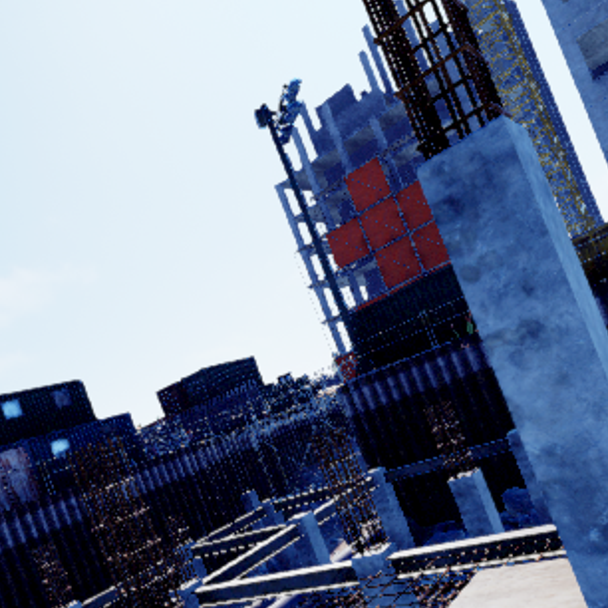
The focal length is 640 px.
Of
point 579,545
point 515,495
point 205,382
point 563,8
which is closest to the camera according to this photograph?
point 579,545

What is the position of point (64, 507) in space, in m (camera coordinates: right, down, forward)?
(-8.91, 7.55, 21.76)

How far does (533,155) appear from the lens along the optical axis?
4.83 metres

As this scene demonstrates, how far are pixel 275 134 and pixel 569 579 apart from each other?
22218mm

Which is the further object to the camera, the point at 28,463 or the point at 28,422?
the point at 28,422

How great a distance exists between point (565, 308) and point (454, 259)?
776 millimetres

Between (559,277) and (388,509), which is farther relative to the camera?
(388,509)

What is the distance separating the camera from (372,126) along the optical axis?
221ft

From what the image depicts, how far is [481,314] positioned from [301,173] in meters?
69.0

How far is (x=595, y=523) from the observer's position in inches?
166

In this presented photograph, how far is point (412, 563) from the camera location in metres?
10.3

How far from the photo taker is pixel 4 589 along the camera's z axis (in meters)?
18.7

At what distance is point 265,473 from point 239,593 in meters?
26.2

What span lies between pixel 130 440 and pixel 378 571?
2073cm

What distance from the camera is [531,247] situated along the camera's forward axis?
14.4 feet

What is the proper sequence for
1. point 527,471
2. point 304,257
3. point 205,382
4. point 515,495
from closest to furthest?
1. point 527,471
2. point 515,495
3. point 205,382
4. point 304,257

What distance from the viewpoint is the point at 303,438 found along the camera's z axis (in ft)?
140

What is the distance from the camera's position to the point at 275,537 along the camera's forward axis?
16.3m

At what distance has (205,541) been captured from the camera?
2088 centimetres

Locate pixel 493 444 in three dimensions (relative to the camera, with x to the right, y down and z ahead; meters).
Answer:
(5.68, 4.42, 19.87)

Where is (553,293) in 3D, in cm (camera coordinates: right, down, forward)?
(153, -2, 432)

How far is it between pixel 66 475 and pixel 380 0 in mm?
24495

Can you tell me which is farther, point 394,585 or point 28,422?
point 28,422
